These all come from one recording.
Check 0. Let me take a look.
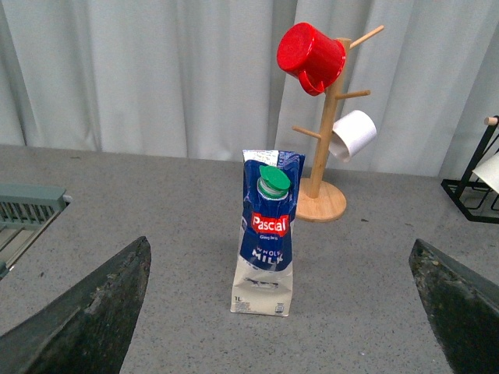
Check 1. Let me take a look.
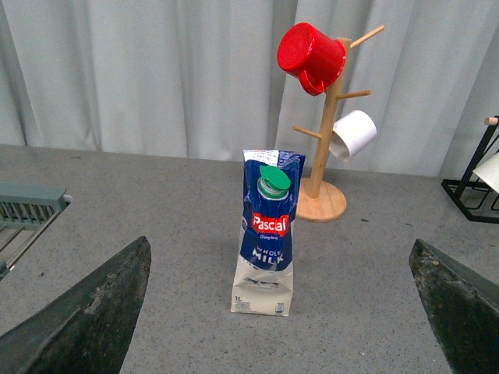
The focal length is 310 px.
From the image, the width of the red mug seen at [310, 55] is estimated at 9.2 centimeters.
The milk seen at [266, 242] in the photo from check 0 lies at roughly 29.8 centimeters from the camera.
